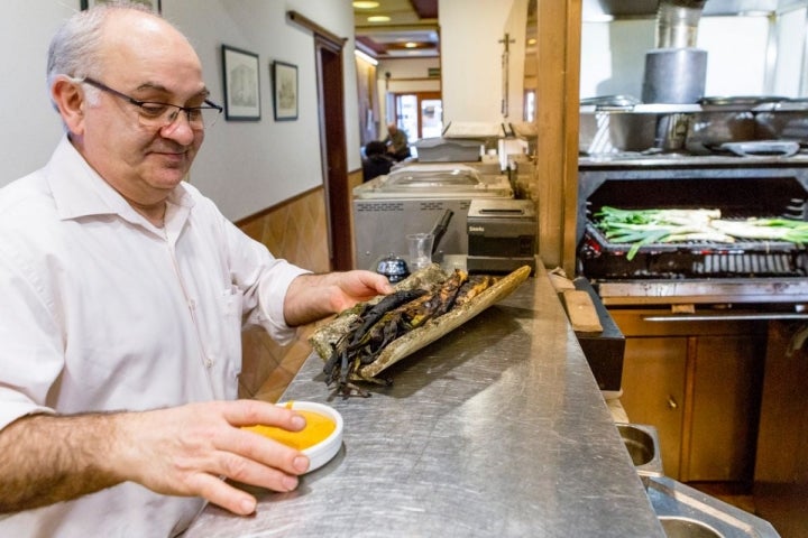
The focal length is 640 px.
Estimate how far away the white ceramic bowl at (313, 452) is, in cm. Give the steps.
Endpoints: (287, 401), (317, 470)
Real size ≈ 10.1 cm
Apparent size = sqrt((317 - 287)^2 + (470 - 401)^2) = 75 px
Depth = focal length * real size / apparent size = 640 * 10.1 / 75 = 86.2 cm
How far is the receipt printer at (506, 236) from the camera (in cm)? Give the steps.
Endpoints: (501, 199), (501, 273)
Real size ≈ 21.7 cm
Apparent size = 273 - 199 = 74 px
Depth = focal length * real size / apparent size = 640 * 21.7 / 74 = 187.7 cm
